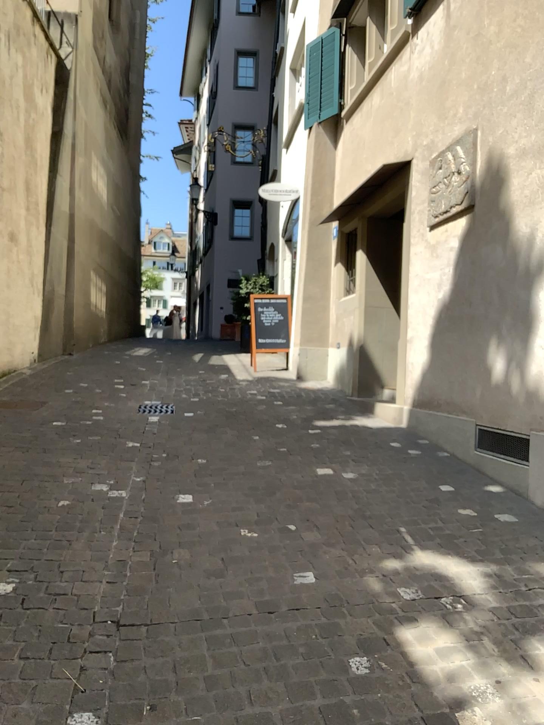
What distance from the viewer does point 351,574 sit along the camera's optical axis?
2.73m

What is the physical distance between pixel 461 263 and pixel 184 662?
3625 millimetres

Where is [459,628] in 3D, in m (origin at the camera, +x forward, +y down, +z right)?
(2.31, 1.02, 0.71)

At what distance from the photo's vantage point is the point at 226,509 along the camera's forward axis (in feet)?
11.4

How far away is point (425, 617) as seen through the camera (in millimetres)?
2389

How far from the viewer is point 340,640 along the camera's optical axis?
87.2 inches

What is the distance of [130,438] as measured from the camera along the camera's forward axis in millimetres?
4871

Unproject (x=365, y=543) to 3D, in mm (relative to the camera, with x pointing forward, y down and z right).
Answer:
(3064, 925, 466)

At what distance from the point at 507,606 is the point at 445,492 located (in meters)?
1.34

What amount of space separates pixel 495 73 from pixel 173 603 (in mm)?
4036

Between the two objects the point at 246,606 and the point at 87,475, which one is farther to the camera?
the point at 87,475

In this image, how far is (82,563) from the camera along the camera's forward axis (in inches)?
108

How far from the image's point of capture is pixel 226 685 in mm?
1946

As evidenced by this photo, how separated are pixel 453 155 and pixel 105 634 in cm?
421

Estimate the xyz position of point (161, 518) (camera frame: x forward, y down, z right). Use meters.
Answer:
(3.32, 0.86, -0.61)

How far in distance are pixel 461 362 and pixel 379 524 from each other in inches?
72.2

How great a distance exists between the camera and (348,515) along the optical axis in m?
3.44

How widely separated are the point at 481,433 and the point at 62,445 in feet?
10.2

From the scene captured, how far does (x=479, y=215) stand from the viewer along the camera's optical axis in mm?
4434
